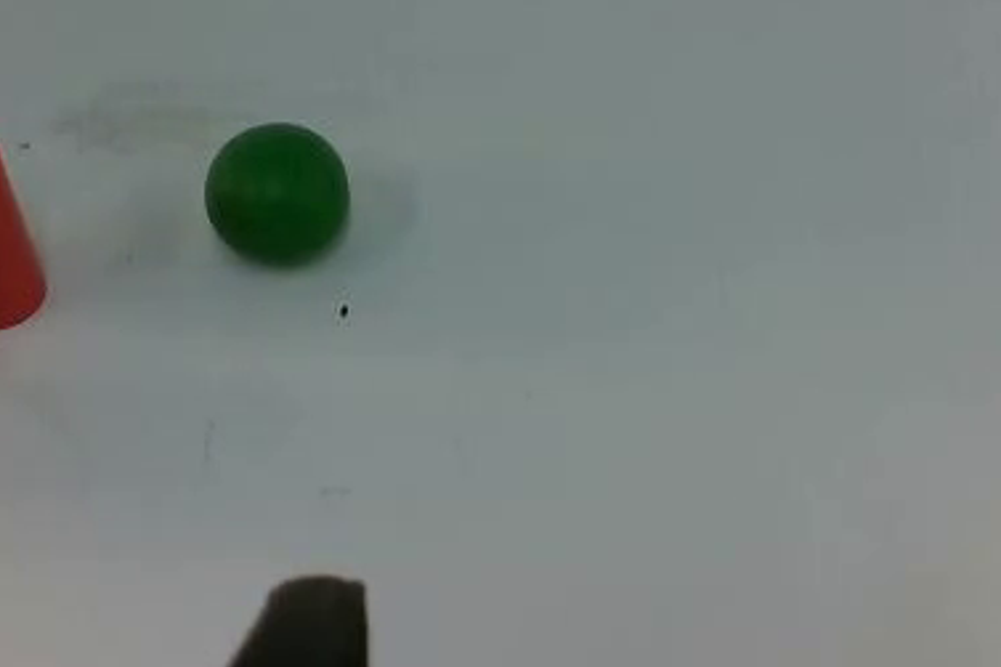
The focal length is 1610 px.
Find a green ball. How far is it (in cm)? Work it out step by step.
Position in the image: (274, 190)
Edge pixels: (205, 195), (349, 195)
Size in pixels = 349 - 205 = 144 px
Physical size ≈ 4.3 cm
Distance from the camera = focal length * physical size / size in pixels = 1610 * 4.3 / 144 = 48.1 cm
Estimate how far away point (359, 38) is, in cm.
57.6
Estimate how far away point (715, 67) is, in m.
0.56
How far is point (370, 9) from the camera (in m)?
0.59
